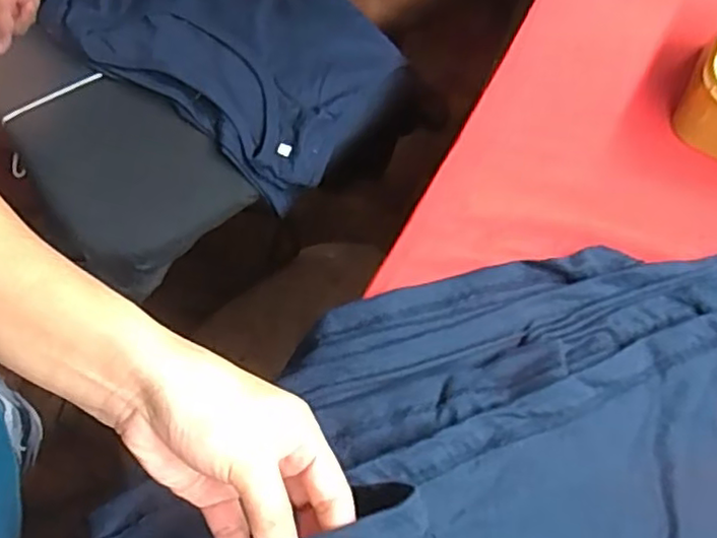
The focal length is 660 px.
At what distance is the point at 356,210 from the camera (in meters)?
1.457

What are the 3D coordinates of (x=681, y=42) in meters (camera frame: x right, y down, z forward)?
(0.299, -0.221, 0.683)

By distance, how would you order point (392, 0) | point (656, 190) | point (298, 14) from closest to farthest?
point (656, 190) → point (298, 14) → point (392, 0)

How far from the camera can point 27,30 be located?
0.695 meters

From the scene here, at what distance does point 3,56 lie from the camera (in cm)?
68.9

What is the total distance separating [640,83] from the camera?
64.8 cm

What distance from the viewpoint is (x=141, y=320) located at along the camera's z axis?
30.1cm

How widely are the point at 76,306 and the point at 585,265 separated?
1.261ft

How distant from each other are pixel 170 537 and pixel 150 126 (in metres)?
0.475

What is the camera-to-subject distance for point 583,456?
43.5cm

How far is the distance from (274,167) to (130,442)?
478mm

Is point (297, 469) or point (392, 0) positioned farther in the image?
point (392, 0)

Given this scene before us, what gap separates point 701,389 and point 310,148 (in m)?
0.439

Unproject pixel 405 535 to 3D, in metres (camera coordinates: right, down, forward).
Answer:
(0.017, 0.118, 0.313)

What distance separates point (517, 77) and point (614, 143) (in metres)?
0.100

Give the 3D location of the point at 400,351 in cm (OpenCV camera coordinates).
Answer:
(2.4, 5.5, 46.8)

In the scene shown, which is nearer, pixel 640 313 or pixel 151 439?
pixel 151 439

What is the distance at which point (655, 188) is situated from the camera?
1.982 ft

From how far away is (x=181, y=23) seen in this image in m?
0.753

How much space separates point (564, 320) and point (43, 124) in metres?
0.574

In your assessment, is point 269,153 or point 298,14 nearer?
point 269,153

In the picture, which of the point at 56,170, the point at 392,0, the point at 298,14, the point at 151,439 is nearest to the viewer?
the point at 151,439

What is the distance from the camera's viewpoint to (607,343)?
0.494m
